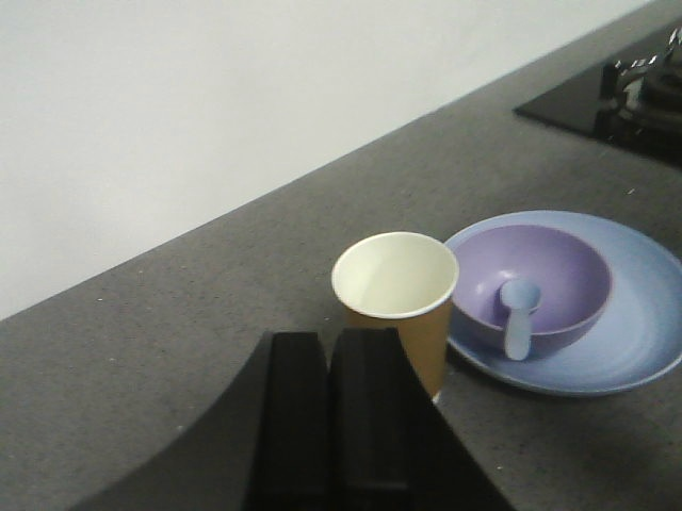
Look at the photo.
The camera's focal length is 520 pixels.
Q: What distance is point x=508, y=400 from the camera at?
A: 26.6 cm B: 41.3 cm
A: B
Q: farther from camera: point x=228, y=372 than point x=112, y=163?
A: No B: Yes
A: A
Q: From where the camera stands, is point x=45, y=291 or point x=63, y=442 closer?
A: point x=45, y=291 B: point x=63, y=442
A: B
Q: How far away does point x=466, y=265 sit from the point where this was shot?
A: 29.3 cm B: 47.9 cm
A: B
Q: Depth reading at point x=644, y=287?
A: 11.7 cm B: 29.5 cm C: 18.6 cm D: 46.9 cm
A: D
